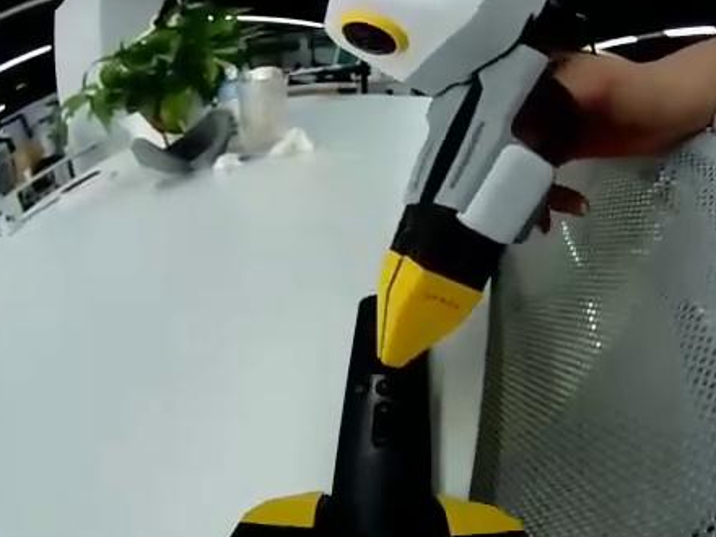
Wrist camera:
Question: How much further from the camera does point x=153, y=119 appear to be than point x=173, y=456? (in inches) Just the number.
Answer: 13.3

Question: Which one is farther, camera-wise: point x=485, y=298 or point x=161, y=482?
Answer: point x=485, y=298

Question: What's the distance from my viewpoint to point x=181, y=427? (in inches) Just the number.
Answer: 5.5

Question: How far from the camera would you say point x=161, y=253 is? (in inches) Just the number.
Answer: 11.1

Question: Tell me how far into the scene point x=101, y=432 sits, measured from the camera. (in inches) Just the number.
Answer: 5.3

